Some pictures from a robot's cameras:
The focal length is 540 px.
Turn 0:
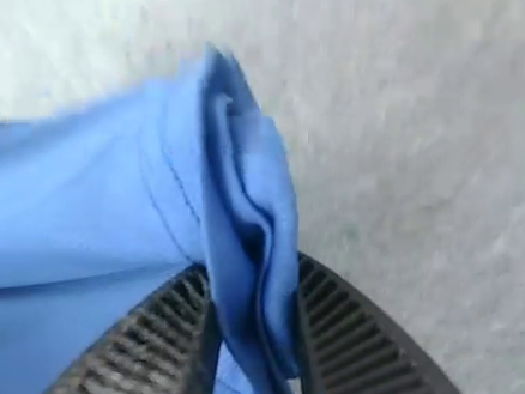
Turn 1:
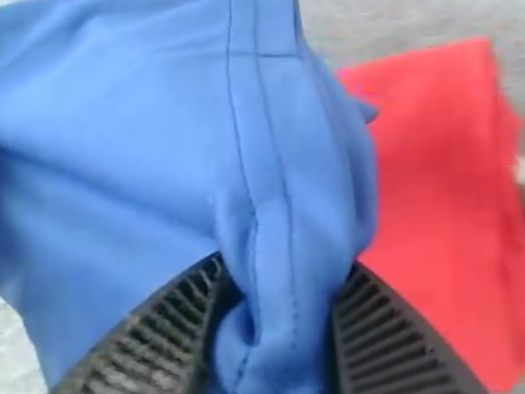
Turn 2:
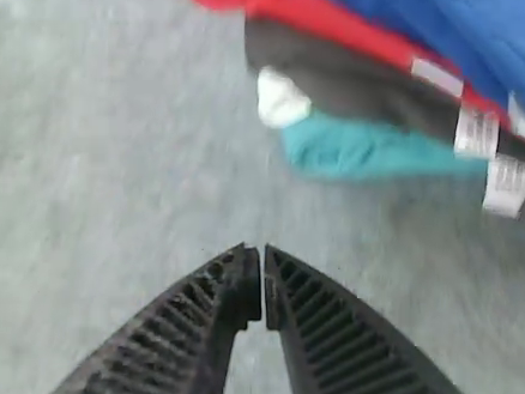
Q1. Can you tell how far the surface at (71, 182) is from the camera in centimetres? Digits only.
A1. 20.6

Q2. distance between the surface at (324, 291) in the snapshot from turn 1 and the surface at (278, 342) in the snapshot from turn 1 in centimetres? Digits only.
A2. 1.4

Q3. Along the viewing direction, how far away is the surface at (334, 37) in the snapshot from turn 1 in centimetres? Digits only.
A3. 33.7

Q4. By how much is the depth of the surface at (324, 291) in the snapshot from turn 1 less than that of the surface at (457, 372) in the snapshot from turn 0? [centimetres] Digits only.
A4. 13.7

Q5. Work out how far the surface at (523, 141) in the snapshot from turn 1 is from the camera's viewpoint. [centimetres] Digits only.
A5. 29.2

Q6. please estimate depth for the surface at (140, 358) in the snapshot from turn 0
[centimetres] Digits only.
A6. 9.5

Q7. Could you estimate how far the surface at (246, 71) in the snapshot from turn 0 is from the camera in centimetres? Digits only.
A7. 28.5

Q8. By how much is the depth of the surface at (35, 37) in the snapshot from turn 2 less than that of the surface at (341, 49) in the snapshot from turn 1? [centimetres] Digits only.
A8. 11.4

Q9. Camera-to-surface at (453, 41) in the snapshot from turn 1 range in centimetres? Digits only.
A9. 31.7

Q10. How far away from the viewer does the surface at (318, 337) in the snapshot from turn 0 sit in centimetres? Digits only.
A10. 10.3

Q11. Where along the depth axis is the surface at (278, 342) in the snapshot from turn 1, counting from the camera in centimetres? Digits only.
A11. 10.3

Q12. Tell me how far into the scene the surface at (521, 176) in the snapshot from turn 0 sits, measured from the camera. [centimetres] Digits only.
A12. 23.6

